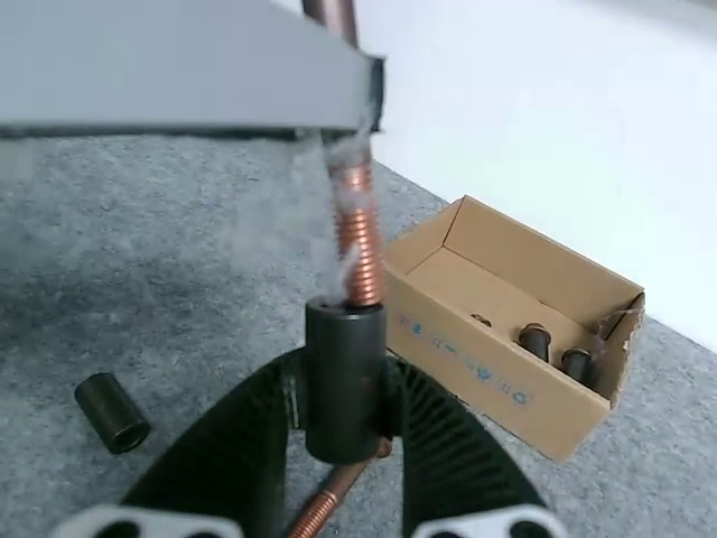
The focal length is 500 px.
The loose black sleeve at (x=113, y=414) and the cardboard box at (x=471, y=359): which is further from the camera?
the cardboard box
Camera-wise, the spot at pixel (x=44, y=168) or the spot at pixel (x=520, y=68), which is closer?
the spot at pixel (x=44, y=168)
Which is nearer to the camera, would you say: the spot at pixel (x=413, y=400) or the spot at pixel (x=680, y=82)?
the spot at pixel (x=413, y=400)
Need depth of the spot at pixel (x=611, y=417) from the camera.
around 31.7 centimeters
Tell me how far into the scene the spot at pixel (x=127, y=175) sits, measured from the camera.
around 38.7 centimeters
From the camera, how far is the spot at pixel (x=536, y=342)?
around 32.8 centimeters
